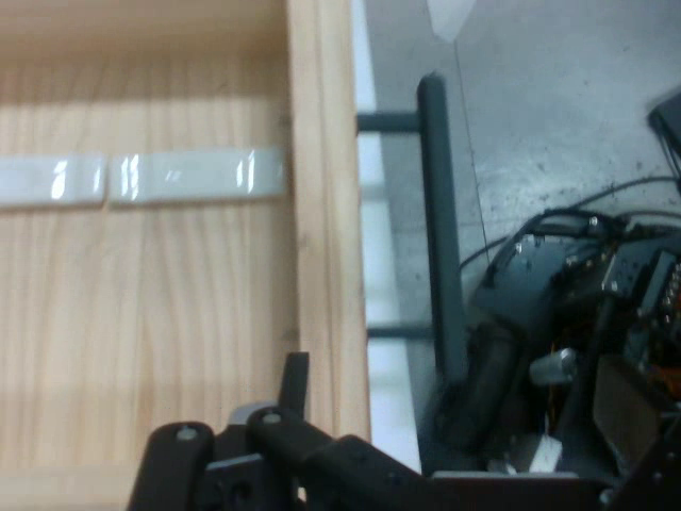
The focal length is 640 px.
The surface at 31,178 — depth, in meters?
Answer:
It's about 0.40 m away.
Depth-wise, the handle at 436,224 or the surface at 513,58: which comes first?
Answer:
The handle at 436,224 is in front.
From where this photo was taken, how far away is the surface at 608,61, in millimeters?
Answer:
Roughly 1084 mm from the viewpoint.
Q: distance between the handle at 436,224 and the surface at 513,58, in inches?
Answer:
That's roughly 32 in.
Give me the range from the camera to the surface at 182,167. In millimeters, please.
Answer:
Its depth is about 407 mm.
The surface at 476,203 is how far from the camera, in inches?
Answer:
Close to 40 in.
